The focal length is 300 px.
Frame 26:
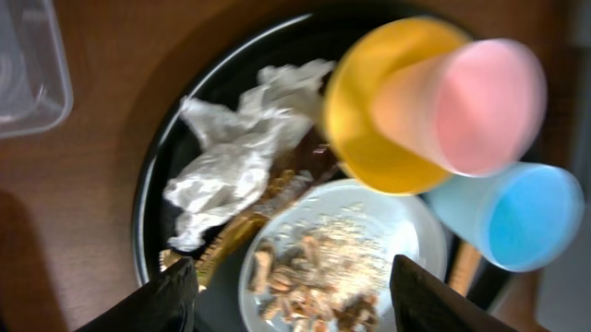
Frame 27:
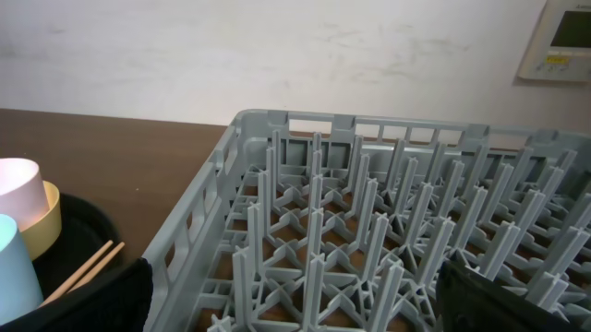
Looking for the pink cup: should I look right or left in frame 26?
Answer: Right
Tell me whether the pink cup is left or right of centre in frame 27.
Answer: Left
